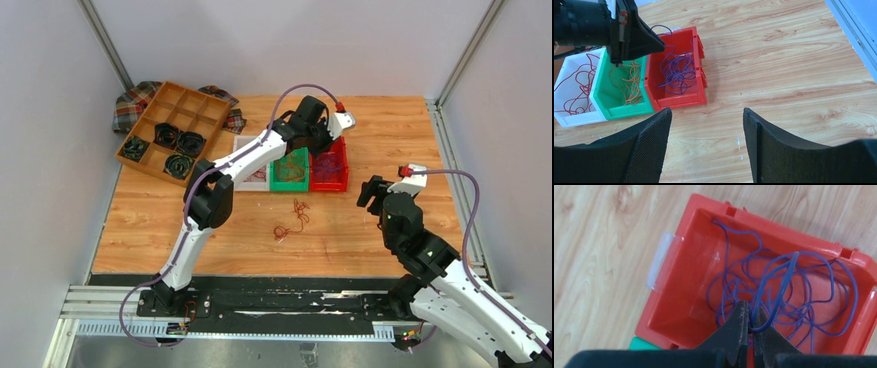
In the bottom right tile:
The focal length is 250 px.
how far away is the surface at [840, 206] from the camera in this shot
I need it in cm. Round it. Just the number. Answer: 24
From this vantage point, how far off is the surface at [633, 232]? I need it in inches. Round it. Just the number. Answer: 12
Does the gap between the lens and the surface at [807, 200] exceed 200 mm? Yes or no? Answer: Yes.
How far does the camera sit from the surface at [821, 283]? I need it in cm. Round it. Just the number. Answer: 24
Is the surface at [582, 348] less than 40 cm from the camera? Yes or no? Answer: Yes.
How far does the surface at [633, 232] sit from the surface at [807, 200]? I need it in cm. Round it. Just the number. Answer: 19
